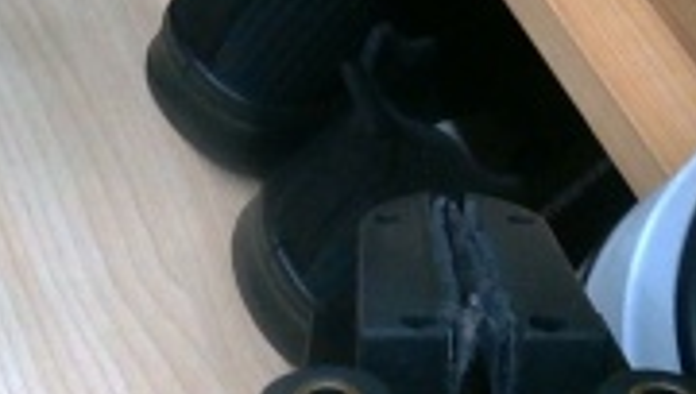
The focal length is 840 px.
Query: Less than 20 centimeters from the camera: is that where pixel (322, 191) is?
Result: no
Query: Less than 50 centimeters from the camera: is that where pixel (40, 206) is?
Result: yes
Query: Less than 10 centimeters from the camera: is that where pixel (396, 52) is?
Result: no
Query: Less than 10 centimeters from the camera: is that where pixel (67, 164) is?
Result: no
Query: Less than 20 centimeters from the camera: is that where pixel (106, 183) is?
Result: no
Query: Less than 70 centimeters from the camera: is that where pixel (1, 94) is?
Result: yes
